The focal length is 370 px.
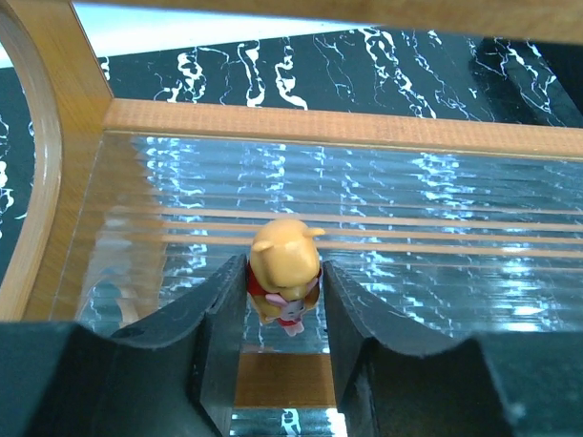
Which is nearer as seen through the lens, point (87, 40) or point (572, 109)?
point (87, 40)

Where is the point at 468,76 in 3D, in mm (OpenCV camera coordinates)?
(218, -175, 456)

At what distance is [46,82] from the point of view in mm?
136

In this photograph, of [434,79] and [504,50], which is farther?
[504,50]

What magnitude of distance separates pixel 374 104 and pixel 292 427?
1.098ft

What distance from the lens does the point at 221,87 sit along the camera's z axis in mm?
414

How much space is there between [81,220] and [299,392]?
0.118 m

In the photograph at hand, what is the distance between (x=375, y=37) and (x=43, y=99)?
0.431 metres

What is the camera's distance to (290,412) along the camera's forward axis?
27.4 centimetres

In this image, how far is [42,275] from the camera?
138 mm

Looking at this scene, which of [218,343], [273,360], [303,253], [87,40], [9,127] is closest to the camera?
[218,343]

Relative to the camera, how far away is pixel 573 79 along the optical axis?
0.414 metres

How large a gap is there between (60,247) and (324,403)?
0.398 ft

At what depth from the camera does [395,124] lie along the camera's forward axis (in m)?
0.200

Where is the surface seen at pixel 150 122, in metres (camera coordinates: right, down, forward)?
(-0.071, -0.048, 0.187)

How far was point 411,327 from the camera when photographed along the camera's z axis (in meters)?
0.081

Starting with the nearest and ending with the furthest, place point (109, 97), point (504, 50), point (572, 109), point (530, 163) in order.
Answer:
point (109, 97) → point (530, 163) → point (572, 109) → point (504, 50)

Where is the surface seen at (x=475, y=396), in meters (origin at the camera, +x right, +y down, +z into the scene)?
(0.019, 0.019, 0.039)

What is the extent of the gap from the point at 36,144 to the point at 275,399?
13.6 centimetres

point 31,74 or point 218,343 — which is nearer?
point 218,343

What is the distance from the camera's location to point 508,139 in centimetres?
20.3

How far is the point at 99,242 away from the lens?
171 mm

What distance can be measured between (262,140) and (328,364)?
112 millimetres
